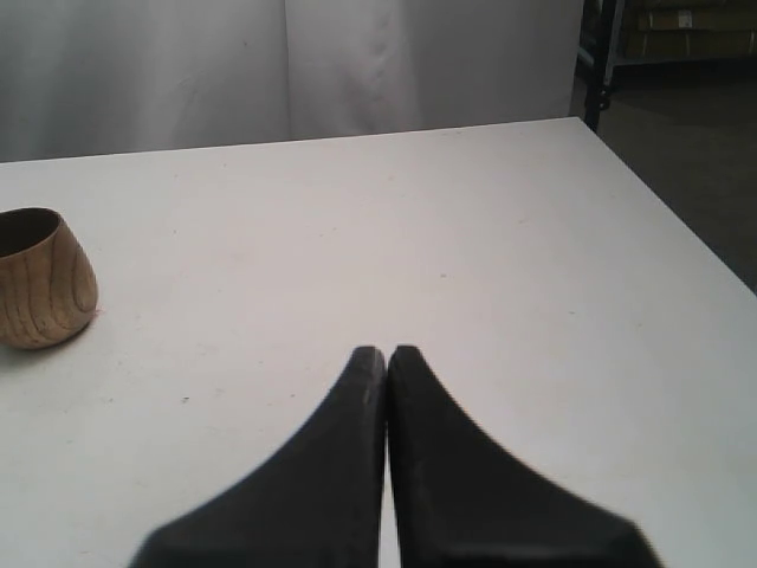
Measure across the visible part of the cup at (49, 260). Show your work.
Physical size ~ 9.1 cm
Opposite edges: (49, 210), (49, 347)
Size in pixels = 347 - 210 = 137 px
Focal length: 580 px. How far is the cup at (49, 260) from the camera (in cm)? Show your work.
Distance = focal length * physical size / size in pixels = 580 * 9.1 / 137 = 38.5 cm
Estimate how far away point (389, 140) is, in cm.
66.6
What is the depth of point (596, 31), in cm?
89.3
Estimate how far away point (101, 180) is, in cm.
60.7
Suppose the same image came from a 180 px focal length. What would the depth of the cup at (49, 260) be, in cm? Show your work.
Distance = focal length * physical size / size in pixels = 180 * 9.1 / 137 = 12.0 cm
